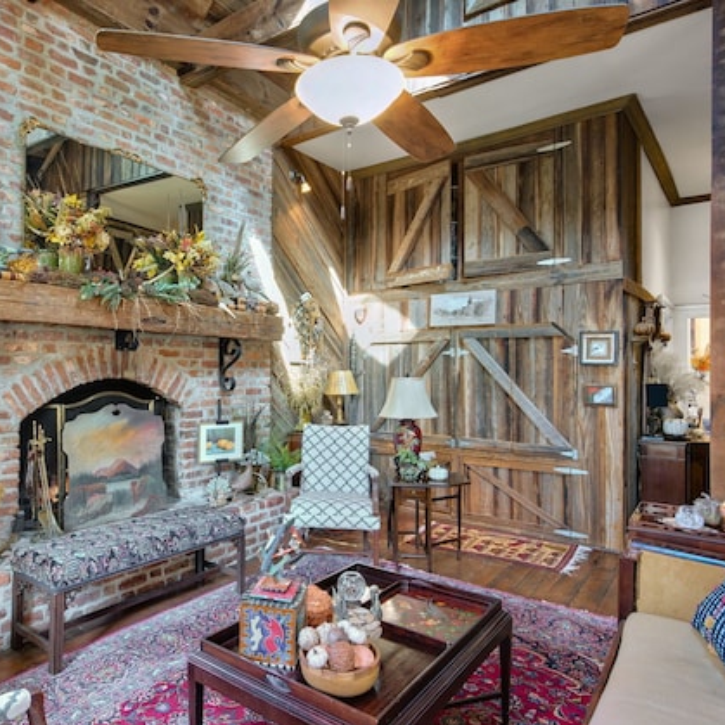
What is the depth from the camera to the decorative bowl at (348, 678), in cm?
151.8
